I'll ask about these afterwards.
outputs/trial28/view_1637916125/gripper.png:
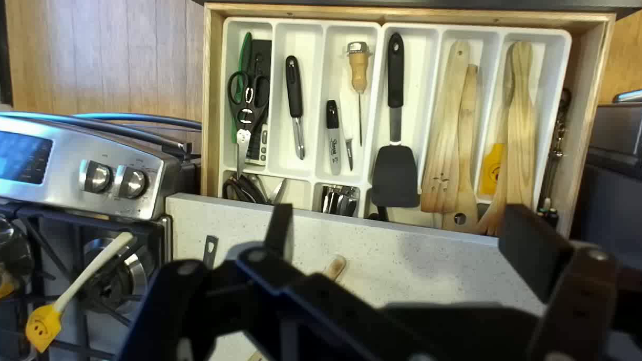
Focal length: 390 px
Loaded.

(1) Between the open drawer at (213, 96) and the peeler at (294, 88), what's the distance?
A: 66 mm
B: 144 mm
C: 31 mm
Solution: B
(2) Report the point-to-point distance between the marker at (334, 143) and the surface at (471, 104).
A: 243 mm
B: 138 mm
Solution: A
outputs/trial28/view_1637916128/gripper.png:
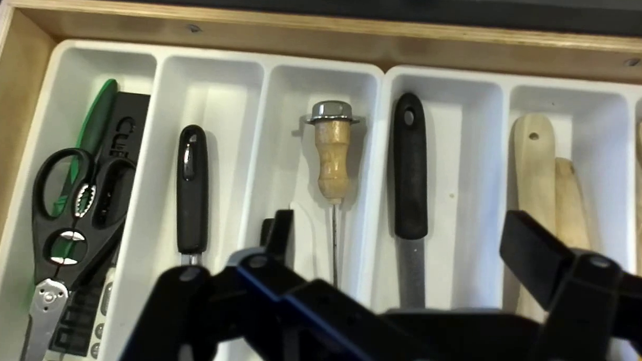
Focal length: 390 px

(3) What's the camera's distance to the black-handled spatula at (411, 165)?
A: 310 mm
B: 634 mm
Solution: A
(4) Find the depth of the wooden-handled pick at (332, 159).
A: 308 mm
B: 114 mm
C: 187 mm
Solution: A
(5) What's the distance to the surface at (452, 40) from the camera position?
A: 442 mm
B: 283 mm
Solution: B
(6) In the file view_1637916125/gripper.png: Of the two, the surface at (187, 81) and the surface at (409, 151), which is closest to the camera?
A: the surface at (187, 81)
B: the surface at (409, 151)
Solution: B
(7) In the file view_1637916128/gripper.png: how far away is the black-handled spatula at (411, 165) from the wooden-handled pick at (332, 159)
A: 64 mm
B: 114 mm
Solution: A
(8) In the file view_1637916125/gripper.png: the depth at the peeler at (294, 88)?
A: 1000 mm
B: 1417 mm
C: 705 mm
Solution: C
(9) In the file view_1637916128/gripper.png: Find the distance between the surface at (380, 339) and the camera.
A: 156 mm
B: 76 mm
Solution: B
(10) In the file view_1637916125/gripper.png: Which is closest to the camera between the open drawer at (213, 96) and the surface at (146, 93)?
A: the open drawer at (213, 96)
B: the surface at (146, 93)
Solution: A
